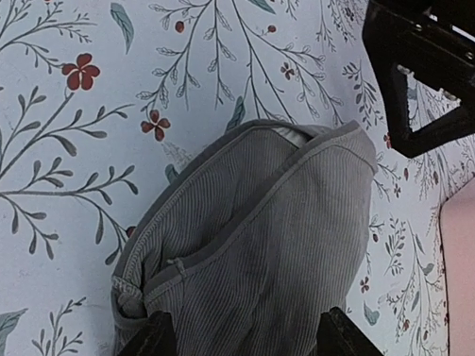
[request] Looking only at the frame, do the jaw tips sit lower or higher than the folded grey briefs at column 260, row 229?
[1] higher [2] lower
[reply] 2
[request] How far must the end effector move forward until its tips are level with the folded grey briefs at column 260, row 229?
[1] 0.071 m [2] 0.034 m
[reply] 1
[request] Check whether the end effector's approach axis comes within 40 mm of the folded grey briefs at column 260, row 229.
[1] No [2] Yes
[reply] 2
